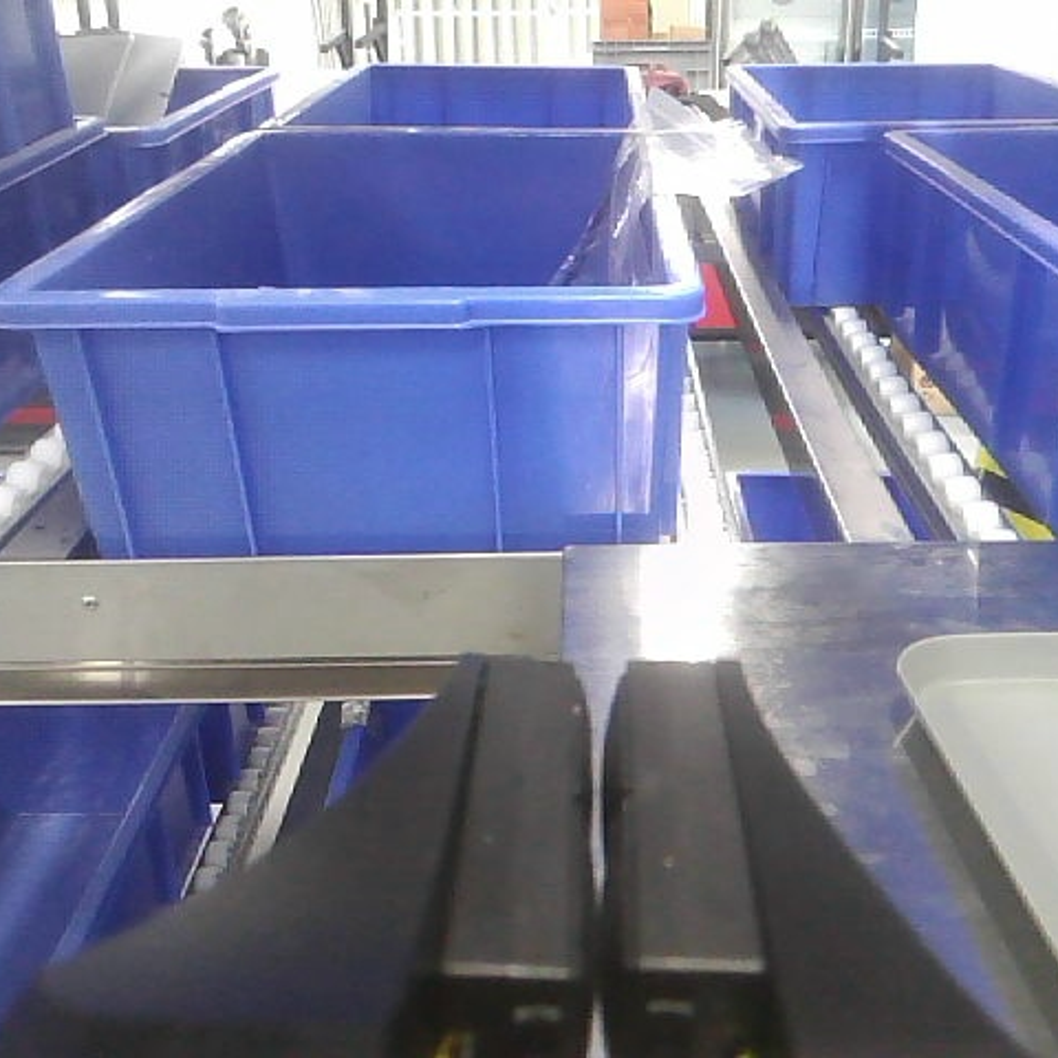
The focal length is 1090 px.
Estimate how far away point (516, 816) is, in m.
0.092
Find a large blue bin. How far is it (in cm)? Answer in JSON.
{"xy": [353, 331], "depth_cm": 52.9}
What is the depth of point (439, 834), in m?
0.088
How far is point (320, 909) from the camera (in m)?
0.076
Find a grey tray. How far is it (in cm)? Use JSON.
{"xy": [1034, 739], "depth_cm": 38.7}
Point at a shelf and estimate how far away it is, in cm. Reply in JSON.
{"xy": [221, 607], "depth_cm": 59.7}
